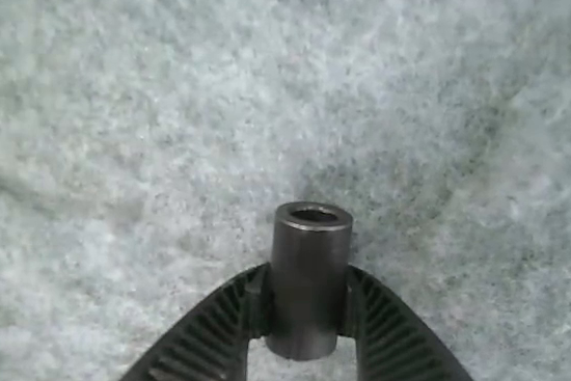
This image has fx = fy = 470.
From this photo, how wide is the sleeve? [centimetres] ~1.8 centimeters
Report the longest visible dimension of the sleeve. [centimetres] ~3.9 centimeters
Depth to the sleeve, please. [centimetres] ~10.6 centimeters
